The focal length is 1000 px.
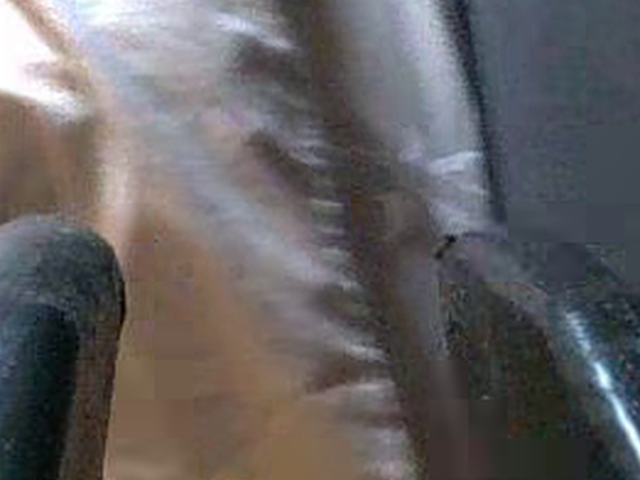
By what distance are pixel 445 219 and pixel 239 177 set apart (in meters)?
0.184

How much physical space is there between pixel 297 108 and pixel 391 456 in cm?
12.7

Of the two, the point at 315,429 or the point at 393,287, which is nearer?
the point at 315,429

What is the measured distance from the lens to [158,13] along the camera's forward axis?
32.5cm

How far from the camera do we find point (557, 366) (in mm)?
74

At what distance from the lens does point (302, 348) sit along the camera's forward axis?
27.9 cm

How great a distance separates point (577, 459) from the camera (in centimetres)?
7.1

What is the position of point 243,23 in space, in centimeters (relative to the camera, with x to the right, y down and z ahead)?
(-2.7, -7.6, 34.5)

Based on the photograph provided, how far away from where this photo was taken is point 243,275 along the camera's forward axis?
0.918 feet

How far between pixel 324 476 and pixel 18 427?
0.721 ft

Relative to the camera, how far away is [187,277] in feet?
0.913

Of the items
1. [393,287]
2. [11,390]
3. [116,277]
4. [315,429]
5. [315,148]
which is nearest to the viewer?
[11,390]

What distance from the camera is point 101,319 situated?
0.080 m

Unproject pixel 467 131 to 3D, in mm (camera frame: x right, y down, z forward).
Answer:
(73, -56, 506)

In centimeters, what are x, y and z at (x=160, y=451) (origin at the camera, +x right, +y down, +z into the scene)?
(-5.1, 6.6, 31.1)

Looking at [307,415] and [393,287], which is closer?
[307,415]

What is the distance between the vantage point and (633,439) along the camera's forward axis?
0.216ft

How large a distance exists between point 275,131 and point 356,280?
5.5 centimetres

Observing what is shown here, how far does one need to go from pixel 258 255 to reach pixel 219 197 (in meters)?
0.021

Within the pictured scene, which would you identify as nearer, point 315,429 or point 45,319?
point 45,319

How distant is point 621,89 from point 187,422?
158 mm

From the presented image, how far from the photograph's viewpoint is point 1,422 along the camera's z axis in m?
0.062

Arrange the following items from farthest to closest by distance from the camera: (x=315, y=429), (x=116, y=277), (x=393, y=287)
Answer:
(x=393, y=287) > (x=315, y=429) > (x=116, y=277)
